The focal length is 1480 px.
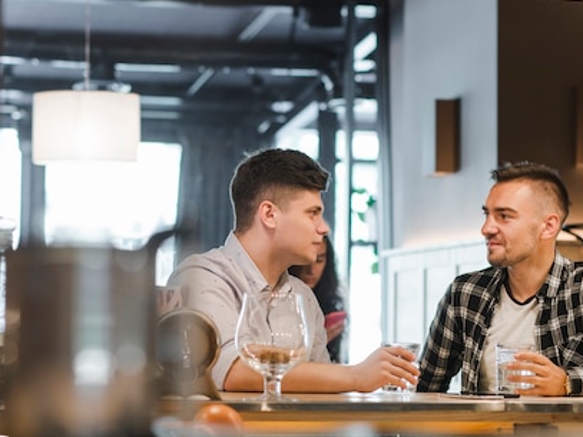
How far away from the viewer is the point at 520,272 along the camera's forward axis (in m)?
4.38

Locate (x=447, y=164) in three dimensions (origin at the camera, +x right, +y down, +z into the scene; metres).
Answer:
(0.79, -0.28, 7.47)

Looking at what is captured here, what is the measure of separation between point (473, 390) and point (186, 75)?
5.24 metres

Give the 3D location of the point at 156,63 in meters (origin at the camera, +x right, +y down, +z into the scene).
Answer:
(-0.82, -0.94, 8.98)

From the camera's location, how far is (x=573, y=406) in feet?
10.8

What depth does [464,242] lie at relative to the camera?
716cm

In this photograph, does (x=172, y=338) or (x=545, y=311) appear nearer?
(x=172, y=338)

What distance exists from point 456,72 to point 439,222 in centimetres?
81

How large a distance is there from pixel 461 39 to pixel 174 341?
6.15 meters

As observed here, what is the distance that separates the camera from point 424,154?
25.3 ft

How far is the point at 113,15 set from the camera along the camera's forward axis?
8.84m

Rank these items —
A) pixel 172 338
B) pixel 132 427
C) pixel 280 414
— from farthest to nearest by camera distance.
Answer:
pixel 280 414 → pixel 172 338 → pixel 132 427

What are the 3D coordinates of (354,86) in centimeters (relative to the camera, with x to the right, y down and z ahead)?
(38, -80, 891)

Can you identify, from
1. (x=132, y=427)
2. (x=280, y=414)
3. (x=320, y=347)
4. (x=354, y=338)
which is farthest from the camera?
(x=354, y=338)

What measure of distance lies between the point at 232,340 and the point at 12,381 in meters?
2.43

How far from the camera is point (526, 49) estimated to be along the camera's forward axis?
702 centimetres

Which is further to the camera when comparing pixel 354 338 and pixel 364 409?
pixel 354 338

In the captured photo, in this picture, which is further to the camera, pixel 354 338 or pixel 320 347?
pixel 354 338

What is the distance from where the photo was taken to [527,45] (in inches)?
276

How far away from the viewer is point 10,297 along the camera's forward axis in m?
1.19

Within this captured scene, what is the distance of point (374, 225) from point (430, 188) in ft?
2.87

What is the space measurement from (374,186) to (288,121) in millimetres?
788

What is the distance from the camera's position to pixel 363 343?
28.5ft
